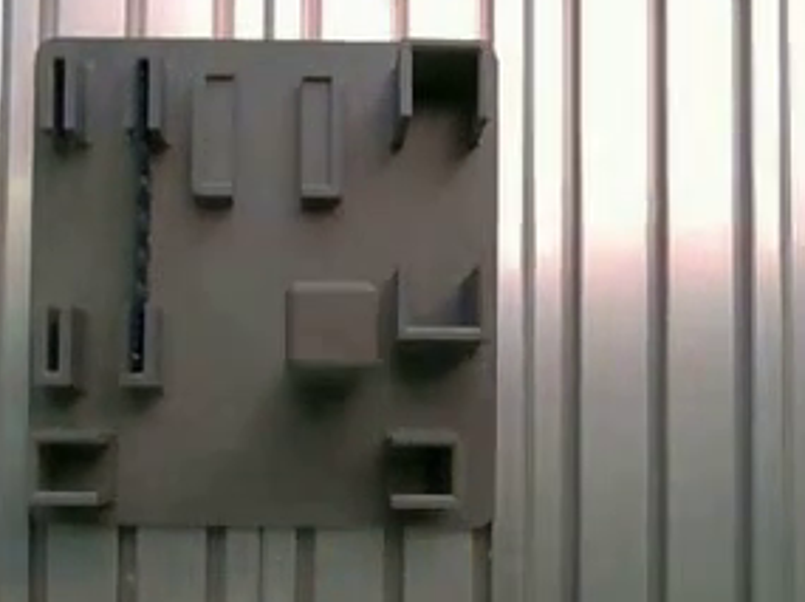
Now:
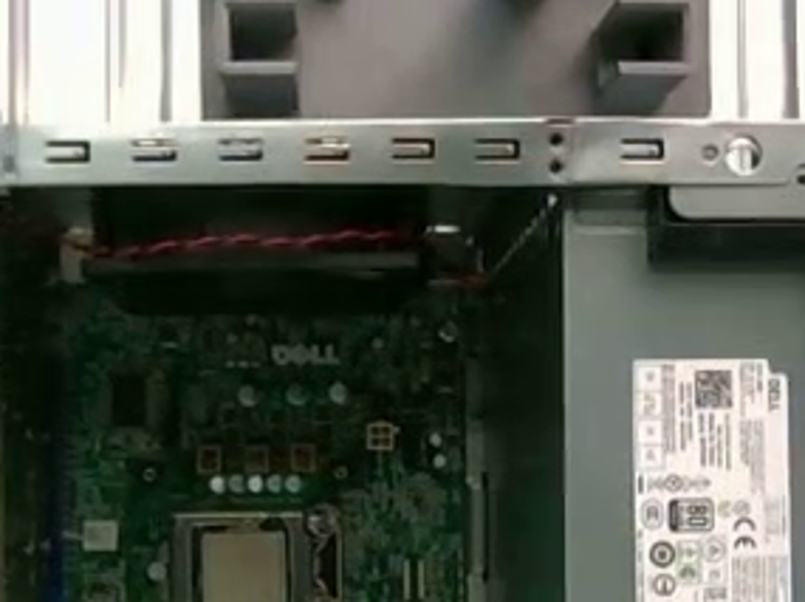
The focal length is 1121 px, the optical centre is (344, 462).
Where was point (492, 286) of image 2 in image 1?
out of view
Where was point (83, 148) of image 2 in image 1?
out of view
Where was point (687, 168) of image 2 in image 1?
out of view
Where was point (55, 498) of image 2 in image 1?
out of view
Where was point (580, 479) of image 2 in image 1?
out of view
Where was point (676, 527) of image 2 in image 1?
out of view
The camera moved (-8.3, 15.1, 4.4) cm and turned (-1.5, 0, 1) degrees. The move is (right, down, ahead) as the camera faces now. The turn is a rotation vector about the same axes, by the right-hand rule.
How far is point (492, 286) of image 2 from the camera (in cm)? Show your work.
Same point in image 1: out of view, so can't triangulate
Estimated depth ≈ 42.5 cm
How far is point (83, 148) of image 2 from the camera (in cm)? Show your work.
Same point in image 1: out of view, so can't triangulate
Estimated depth ≈ 28.3 cm
